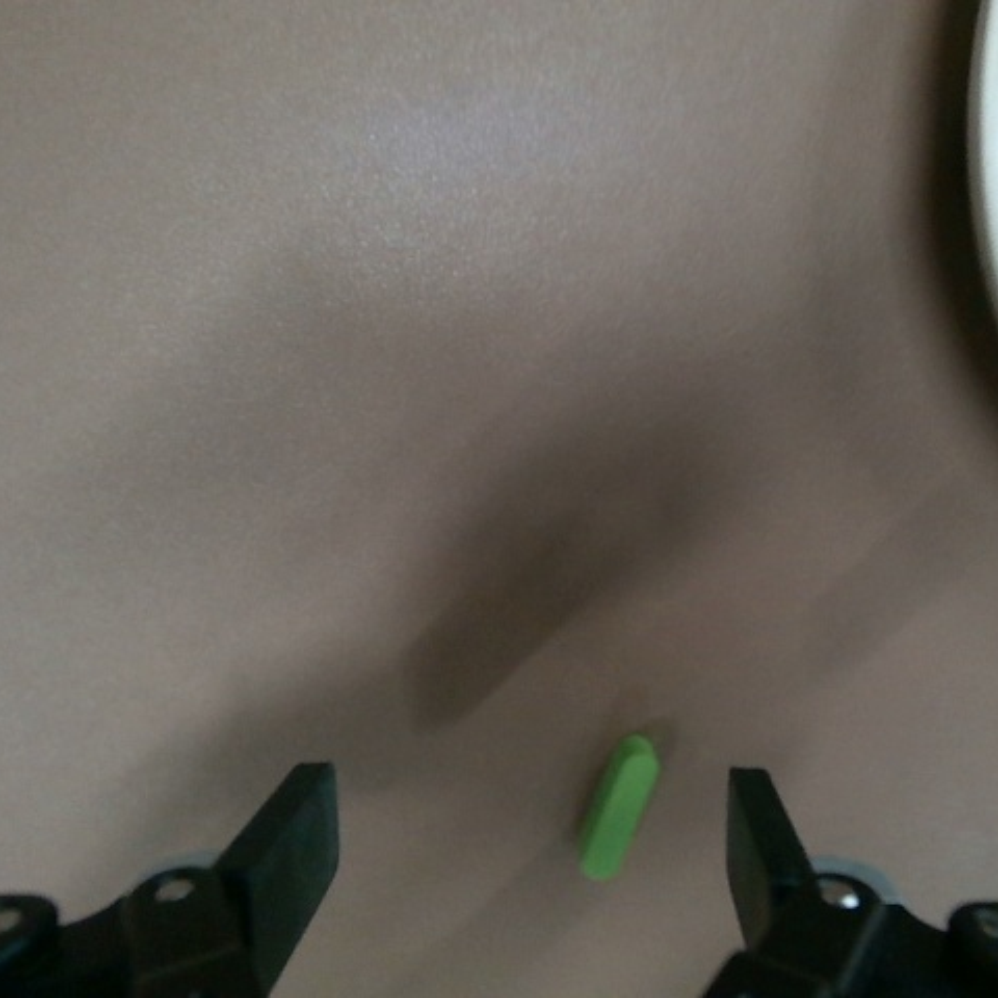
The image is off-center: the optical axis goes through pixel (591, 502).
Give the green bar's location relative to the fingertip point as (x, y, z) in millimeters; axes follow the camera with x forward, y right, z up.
12, 17, -7
